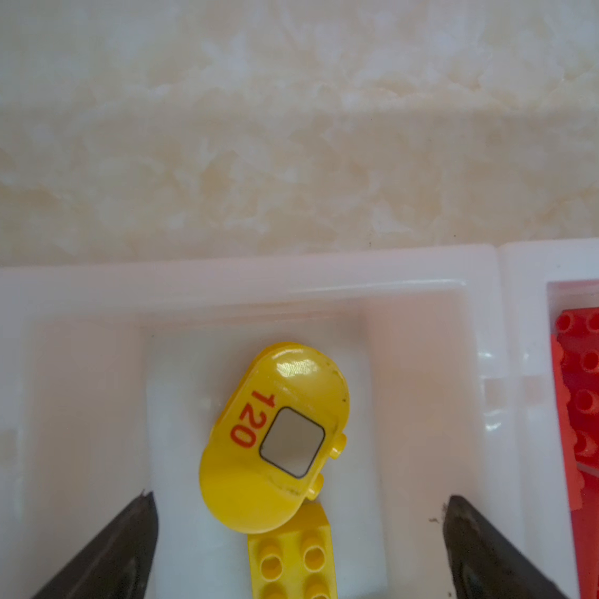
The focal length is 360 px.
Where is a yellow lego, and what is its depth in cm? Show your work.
Position in the image: (288, 553)
Endpoints: (251, 574), (334, 566)
Size in the image = √((334 − 251)² + (574 − 566)²) = 83 px
Real size ≈ 3.1 cm
Depth = focal length × real size / size in the image = 360 × 3.1 / 83 = 13.4 cm
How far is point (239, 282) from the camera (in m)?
0.08
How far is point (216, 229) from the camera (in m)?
0.16
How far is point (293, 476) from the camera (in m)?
0.12
